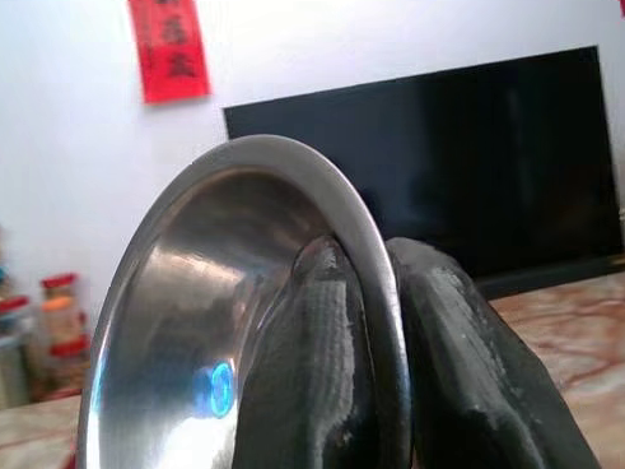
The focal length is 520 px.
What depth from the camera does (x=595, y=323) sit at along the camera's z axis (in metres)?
0.834

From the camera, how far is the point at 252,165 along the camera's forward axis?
0.410 feet

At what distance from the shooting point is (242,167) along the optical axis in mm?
129

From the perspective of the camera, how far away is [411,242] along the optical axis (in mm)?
86

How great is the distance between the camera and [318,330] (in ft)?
0.213

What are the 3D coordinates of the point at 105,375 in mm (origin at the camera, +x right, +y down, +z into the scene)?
(-64, 43, 157)

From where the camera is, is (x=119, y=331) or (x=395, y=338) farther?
(x=119, y=331)

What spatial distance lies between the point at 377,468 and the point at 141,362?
0.376ft

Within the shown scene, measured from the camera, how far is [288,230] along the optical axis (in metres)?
0.140

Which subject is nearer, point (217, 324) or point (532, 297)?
point (217, 324)

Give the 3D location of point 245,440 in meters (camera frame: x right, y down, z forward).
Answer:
(-0.008, 0.024, 0.061)

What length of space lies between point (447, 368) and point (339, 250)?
30mm

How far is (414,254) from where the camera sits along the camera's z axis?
3.20 inches

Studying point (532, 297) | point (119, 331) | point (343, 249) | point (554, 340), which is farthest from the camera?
point (532, 297)

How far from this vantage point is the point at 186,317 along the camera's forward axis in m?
0.165

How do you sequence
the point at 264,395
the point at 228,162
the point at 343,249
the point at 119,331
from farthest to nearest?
the point at 119,331
the point at 228,162
the point at 343,249
the point at 264,395

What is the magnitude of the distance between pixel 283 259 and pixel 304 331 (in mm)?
83

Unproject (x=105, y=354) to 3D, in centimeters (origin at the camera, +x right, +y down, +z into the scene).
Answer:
(-6.4, 3.7, 15.7)

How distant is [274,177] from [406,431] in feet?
0.221

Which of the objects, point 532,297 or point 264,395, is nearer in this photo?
point 264,395

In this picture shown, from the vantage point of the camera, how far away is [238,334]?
164mm

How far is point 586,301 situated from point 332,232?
3.185 feet
